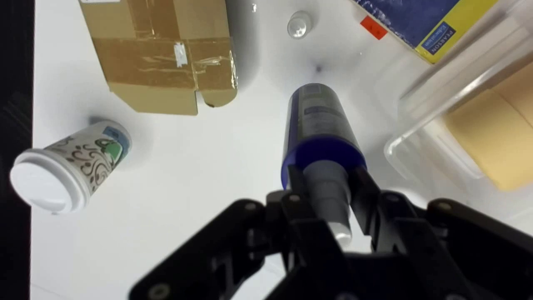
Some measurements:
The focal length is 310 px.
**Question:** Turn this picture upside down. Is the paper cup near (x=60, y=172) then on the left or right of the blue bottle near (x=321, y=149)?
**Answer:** right

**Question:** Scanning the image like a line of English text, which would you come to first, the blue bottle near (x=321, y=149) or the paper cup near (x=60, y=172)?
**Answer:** the paper cup

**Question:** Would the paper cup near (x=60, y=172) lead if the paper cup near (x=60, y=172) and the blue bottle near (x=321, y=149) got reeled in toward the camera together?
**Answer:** no

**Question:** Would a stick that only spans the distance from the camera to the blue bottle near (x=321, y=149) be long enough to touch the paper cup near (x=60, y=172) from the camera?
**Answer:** no

